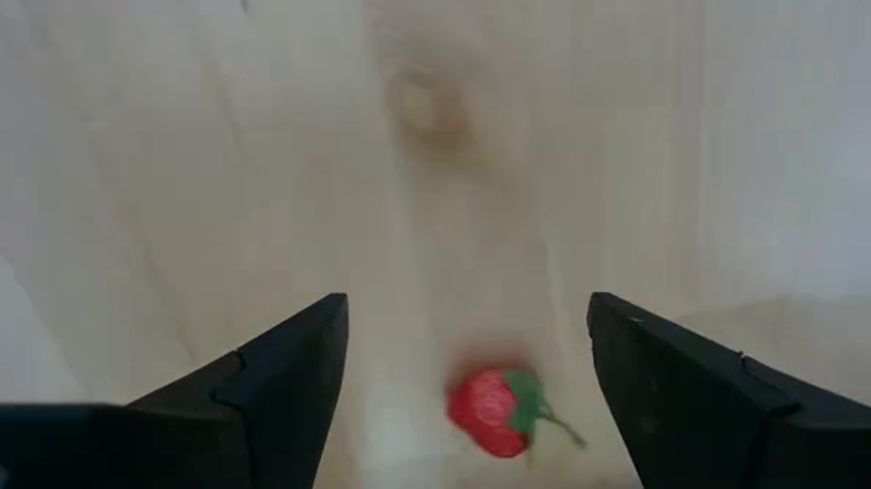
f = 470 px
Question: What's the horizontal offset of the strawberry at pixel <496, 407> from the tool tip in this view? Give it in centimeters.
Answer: Just about 2.0 cm right.

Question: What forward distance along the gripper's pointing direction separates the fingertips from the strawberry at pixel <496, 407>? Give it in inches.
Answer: Roughly 1.6 in ahead of the tips.

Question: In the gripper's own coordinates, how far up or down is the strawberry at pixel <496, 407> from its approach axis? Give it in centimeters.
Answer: The gripper should go 6.1 cm down.

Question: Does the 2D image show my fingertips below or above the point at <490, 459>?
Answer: In the 2D image, the fingertips are above the point at <490, 459>.

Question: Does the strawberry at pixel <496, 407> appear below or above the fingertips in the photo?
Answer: In the photo, the strawberry at pixel <496, 407> is below the fingertips.

